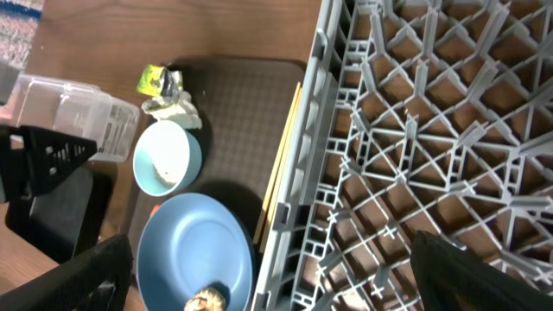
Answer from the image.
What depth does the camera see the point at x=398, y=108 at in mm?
roughly 339 millimeters
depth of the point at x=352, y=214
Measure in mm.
roughly 346 millimeters
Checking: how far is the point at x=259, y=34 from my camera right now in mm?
roughly 456 millimeters
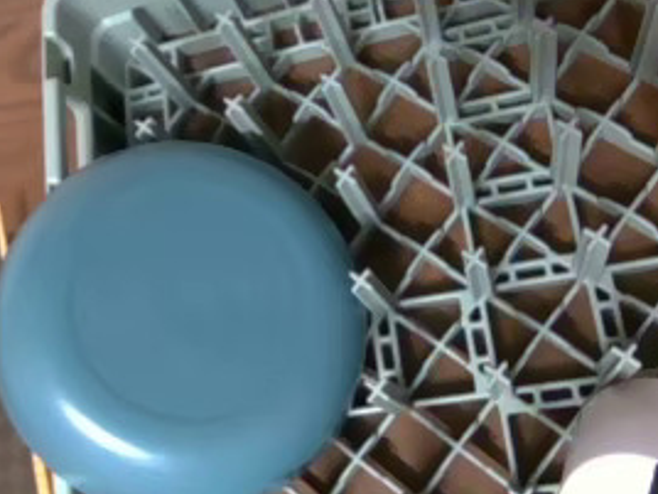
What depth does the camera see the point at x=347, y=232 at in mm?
roughly 478 millimeters
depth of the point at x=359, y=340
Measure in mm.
roughly 410 millimeters
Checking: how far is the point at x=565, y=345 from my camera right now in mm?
roughly 422 millimeters
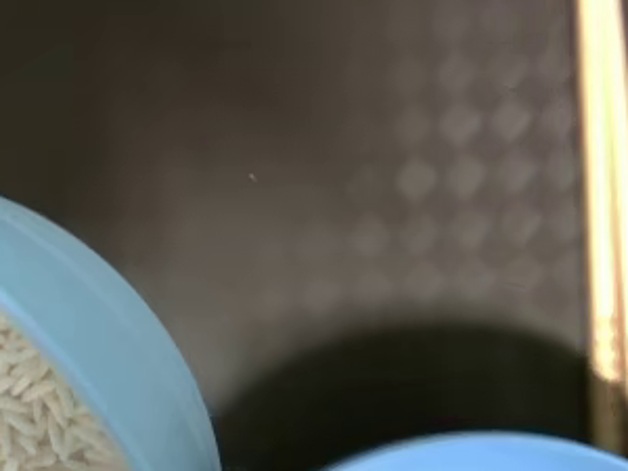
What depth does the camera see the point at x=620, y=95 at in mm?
roughly 246 millimeters
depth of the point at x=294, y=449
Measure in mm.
roughly 223 millimeters
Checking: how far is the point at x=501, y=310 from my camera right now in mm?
roughly 238 millimeters
